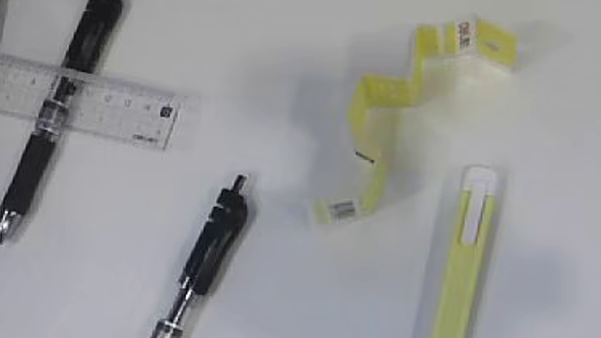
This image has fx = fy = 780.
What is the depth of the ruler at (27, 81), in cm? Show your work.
Physical span ≈ 2.7 cm
Edges: (20, 116), (32, 62)
Span in the image = √((32 - 20)² + (116 - 62)²) = 55 px
Depth = focal length × physical span / span in the image = 780 × 2.7 / 55 = 38.3 cm
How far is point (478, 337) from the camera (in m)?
0.343
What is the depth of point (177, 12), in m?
0.396
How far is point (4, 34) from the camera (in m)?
0.404
